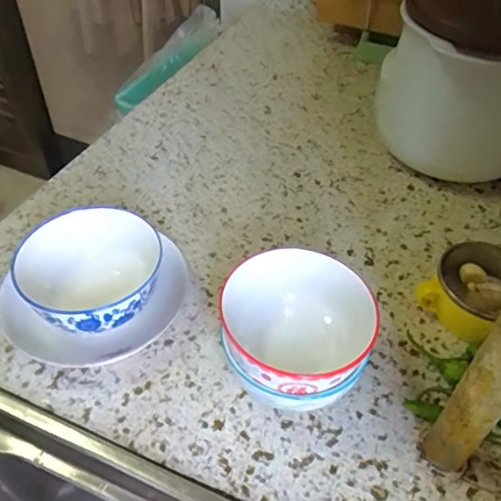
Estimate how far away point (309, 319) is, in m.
0.39
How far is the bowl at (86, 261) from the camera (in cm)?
48.5
